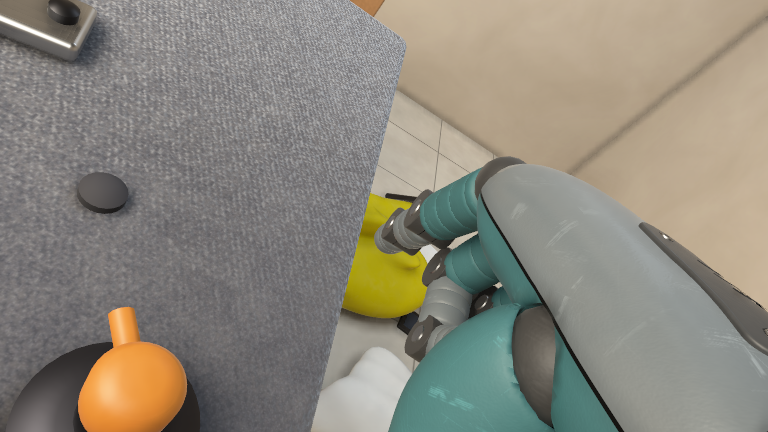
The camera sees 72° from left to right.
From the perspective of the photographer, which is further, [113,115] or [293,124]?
[293,124]

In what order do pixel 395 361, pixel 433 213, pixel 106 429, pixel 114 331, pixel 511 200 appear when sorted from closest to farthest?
pixel 511 200, pixel 433 213, pixel 106 429, pixel 114 331, pixel 395 361

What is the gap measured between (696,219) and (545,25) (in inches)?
35.62

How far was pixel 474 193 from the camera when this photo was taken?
148mm

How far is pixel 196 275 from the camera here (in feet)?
1.574

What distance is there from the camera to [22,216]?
424 millimetres

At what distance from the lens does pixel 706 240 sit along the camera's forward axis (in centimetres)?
165.7

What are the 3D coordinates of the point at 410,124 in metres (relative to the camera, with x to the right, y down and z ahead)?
(0.111, -0.384, 2.225)

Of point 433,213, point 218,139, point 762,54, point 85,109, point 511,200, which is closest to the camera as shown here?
point 511,200

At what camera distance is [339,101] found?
0.766 meters

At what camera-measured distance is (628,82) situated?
2.157 meters

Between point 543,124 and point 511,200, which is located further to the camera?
point 543,124

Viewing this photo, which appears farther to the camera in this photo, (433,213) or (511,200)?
(433,213)

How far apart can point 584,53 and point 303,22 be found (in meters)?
1.603

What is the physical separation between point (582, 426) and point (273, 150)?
584 mm

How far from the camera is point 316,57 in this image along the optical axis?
0.799m

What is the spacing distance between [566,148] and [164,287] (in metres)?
2.235

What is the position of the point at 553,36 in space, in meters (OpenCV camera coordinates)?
(0.664, -0.703, 2.074)

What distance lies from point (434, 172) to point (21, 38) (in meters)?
1.698

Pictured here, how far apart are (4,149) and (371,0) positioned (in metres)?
0.992

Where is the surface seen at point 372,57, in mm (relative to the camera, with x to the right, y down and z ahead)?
(-19, -268, 895)

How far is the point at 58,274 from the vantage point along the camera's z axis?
1.359 feet

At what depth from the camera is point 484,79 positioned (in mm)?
2239
